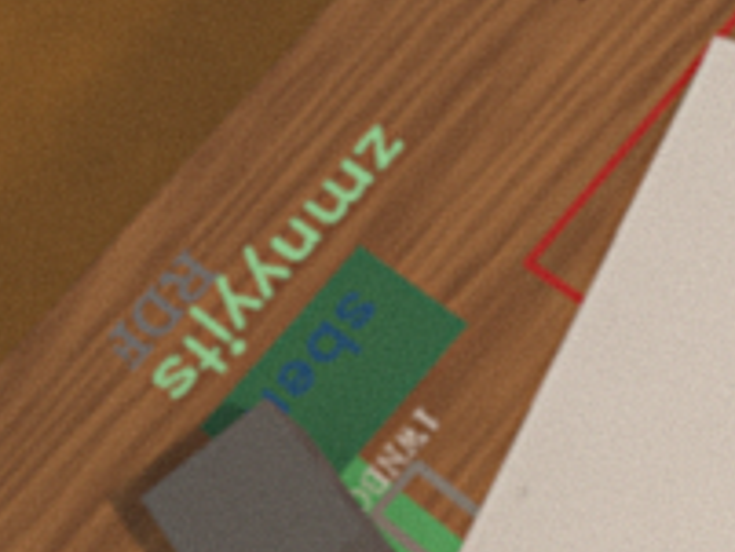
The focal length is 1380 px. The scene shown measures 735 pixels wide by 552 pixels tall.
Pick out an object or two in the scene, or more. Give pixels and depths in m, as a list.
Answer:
- block (268, 528): 0.314 m

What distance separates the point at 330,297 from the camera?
36.4 cm

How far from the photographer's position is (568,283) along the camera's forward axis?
34.2 cm

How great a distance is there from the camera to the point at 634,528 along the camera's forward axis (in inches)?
12.14

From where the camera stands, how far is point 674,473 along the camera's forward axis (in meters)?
0.311
